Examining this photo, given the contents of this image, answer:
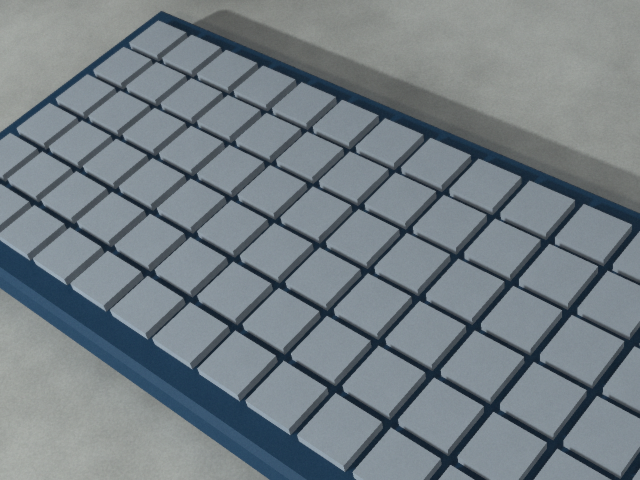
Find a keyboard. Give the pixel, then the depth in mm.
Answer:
(323,271), 315 mm

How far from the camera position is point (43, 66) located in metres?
0.437

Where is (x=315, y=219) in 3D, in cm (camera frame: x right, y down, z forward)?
(-0.1, -0.6, 33.0)

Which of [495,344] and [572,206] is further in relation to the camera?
[572,206]

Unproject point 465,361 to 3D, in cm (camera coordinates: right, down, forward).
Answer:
(3.9, 3.3, 28.6)

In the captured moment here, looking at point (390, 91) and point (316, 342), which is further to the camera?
point (390, 91)

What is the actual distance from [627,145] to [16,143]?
0.213m

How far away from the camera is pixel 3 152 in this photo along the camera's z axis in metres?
0.376

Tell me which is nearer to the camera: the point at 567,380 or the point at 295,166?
the point at 567,380

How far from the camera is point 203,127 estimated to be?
0.372 metres

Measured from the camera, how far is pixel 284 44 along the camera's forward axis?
422 millimetres

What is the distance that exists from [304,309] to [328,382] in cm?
2.5

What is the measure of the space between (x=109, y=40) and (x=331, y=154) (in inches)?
5.60

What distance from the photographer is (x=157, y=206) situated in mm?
349

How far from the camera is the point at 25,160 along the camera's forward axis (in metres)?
0.373

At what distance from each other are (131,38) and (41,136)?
2.44 inches

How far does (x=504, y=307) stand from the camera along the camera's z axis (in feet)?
0.971

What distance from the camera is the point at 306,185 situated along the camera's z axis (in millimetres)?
343
